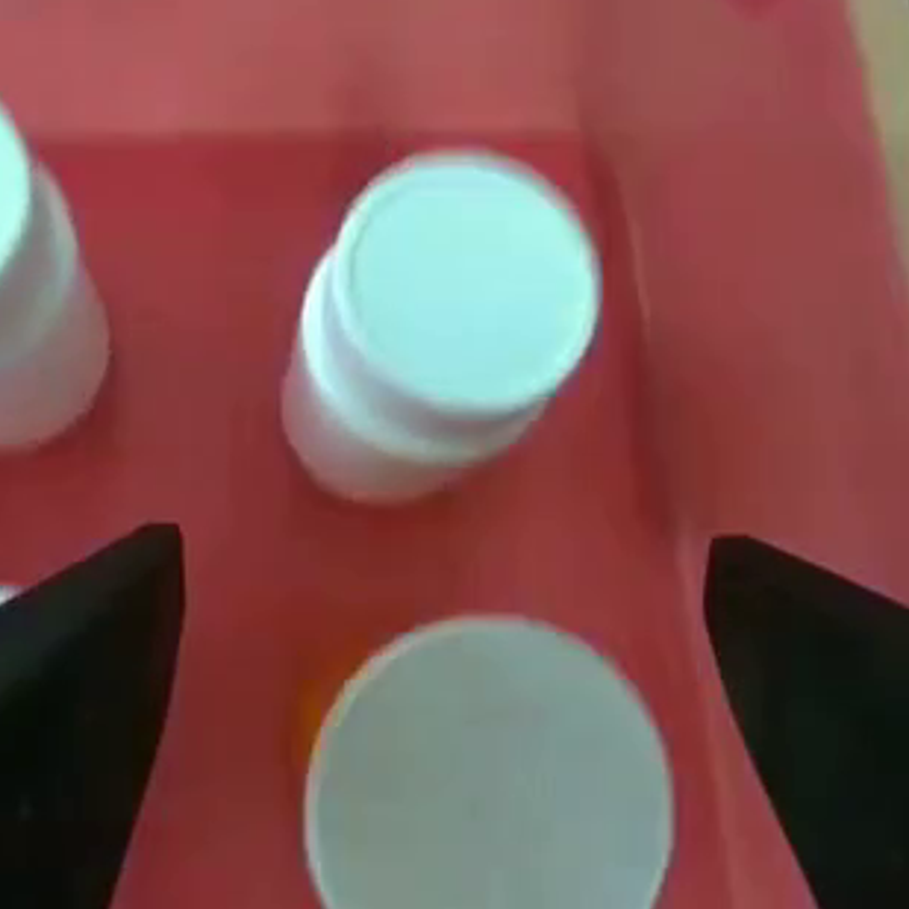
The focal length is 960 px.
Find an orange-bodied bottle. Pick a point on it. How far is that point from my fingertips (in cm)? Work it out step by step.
Where the fingertips would meet: at (463, 583), depth ≈ 11.0 cm
Orange-bodied bottle: at (489, 745), depth ≈ 11.5 cm
Forward = object depth - fingertip depth = 11.5 - 11.0 = 0.5 cm
Right of the fingertips ≈ 0.4 cm
Down from the fingertips ≈ 2.1 cm
Straight-line distance = sqrt(forward^2 + right^2 + down^2) = sqrt(0.5^2 + 0.4^2 + 2.1^2) = 2.2 cm
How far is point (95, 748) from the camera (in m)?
0.09
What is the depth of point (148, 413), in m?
0.18
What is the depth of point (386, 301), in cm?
12.2
